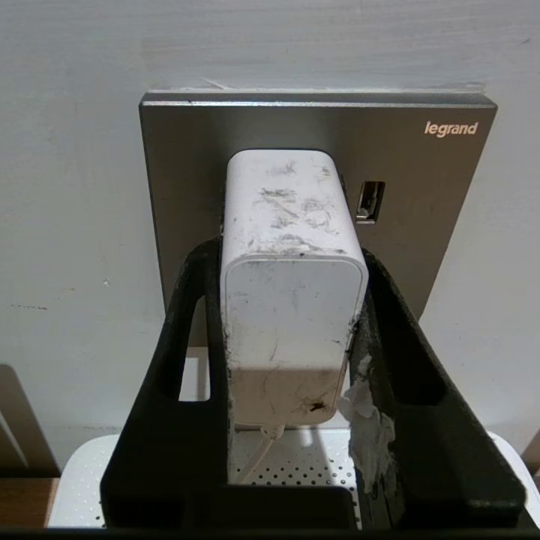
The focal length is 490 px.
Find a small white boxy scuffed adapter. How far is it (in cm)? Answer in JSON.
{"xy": [294, 274], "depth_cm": 10.1}
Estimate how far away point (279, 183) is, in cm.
11.5
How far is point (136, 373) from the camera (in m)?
0.20
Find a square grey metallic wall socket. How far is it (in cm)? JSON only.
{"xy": [404, 139], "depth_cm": 12.4}
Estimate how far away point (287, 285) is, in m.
0.10
